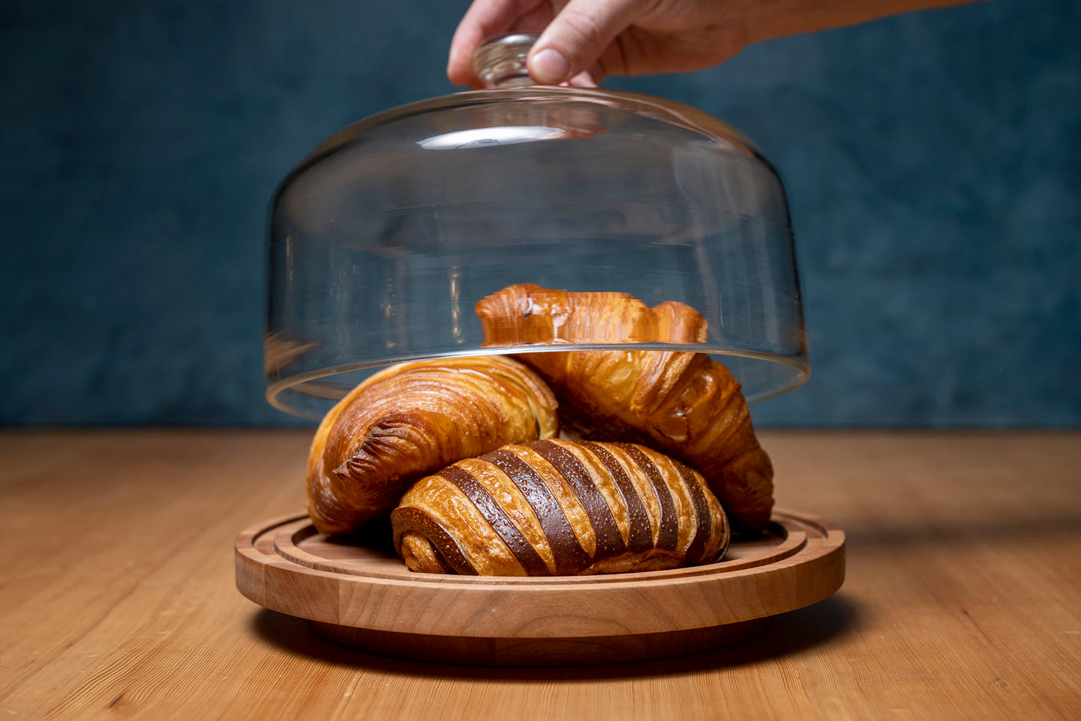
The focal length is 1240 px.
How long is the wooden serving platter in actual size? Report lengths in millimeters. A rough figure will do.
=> 246 mm
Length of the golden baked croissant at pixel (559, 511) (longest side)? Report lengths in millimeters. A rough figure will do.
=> 143 mm
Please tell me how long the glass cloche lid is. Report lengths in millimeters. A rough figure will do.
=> 240 mm
